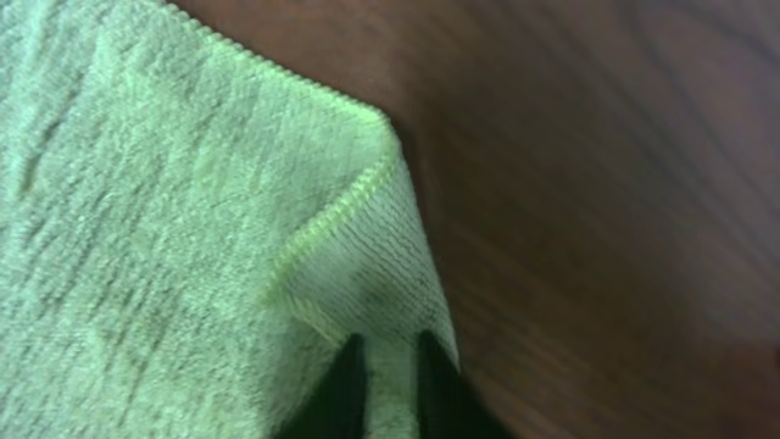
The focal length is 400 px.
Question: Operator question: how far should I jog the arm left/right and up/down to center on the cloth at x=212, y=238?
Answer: Left: 1.8 inches, up: 0.9 inches.

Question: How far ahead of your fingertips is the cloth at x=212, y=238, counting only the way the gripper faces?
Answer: About 0.9 inches.

